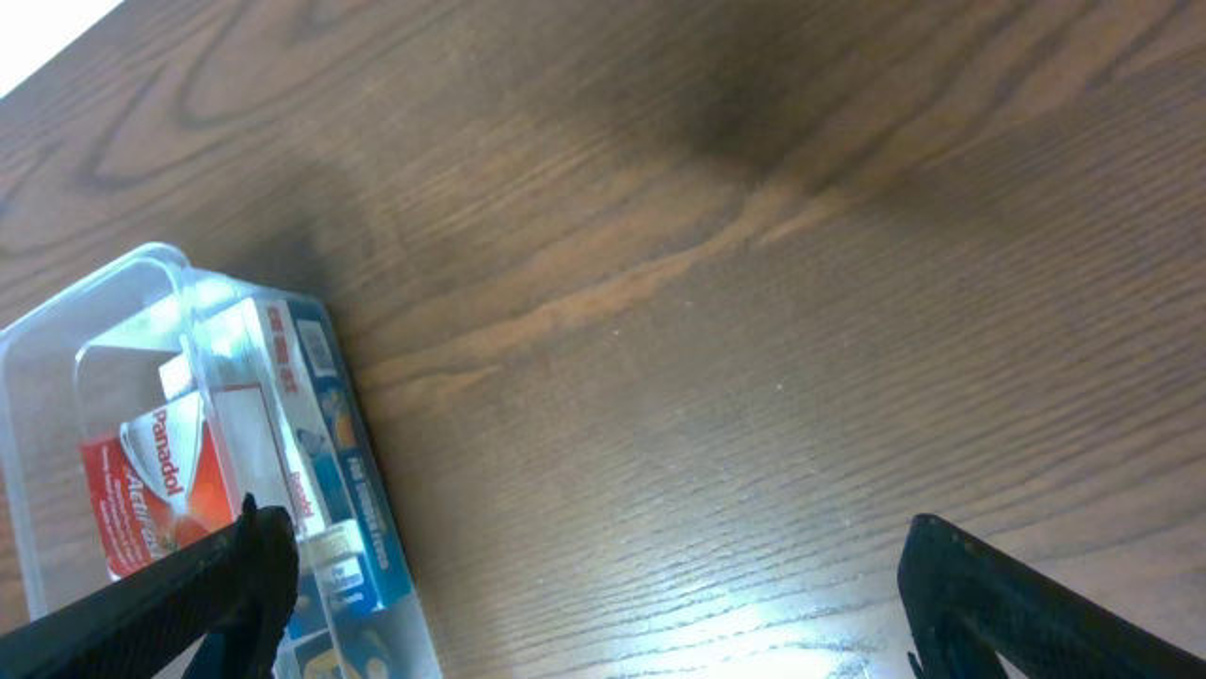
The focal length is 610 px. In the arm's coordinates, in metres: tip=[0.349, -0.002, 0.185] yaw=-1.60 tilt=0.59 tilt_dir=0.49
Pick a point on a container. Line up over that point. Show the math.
Container: at (161, 338)
Going straight down, the gripper lands at: (732, 444)
Gap right in the picture ≈ -0.296 m
Gap up in the picture ≈ 0.047 m
Picture right, in the arm's axes = (cos(yaw), sin(yaw)) = (cos(-1.60), sin(-1.60)) = (-0.029, -1.000)
Picture up, in the arm's axes = (-sin(yaw), cos(yaw)) = (1.000, -0.029)
Move = gap right × picture right + gap up × picture up = -0.296 × (-0.029, -1.000) + 0.047 × (1.000, -0.029) = (0.056, 0.295) m
New position = tip + move = (0.349, -0.002) + (0.056, 0.295) = (0.405, 0.293) m
Distance to move = √(0.056² + 0.295²) = 0.300 m
Lined up before the move (within 0.02 m)? 0.300 ≥ 0.02, so no
